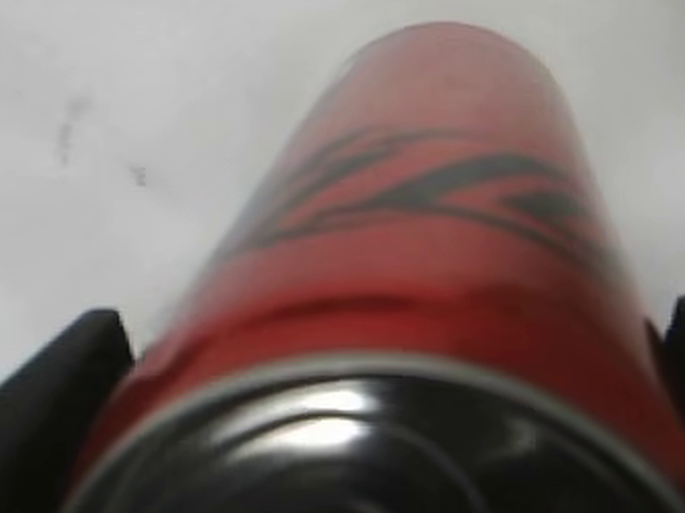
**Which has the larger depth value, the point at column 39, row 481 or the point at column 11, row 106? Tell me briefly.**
the point at column 11, row 106

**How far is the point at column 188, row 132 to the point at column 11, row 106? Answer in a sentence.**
That's roughly 39mm.

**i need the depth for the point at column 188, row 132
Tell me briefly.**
Maybe 215mm.

